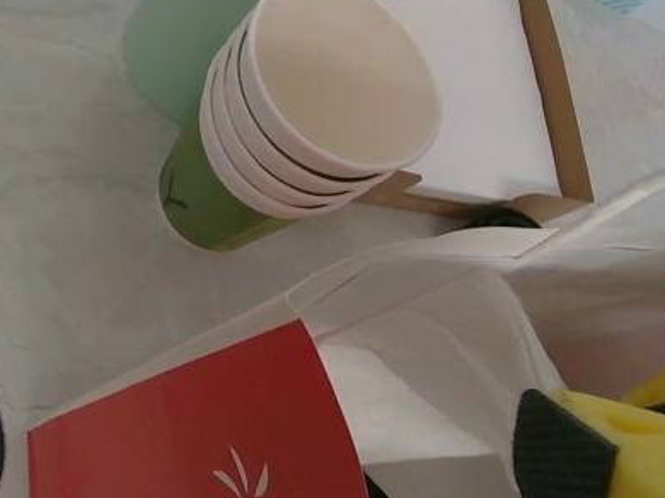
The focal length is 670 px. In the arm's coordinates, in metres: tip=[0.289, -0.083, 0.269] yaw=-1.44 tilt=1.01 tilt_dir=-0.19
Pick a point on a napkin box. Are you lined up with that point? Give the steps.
Napkin box: pixel (485, 87)
Where the gripper would land if lowered straight down: (1, 488)
Error right in the picture ≈ 0.283 m
Error up in the picture ≈ 0.262 m
Picture right, in the arm's axes = (cos(yaw), sin(yaw)) = (cos(-1.44), sin(-1.44)) = (0.130, -0.991)
Picture up, in the arm's axes = (-sin(yaw), cos(yaw)) = (0.991, 0.130)
Move = error right × picture right + error up × picture up = 0.283 × (0.130, -0.991) + 0.262 × (0.991, 0.130) = (0.296, -0.246) m
New position = tip + move = (0.289, -0.083) + (0.296, -0.246) = (0.585, -0.329) m
Distance to move = √(0.296² + (-0.246)²) = 0.385 m
Lined up (within 0.02 m)? 0.385 ≥ 0.02, so no
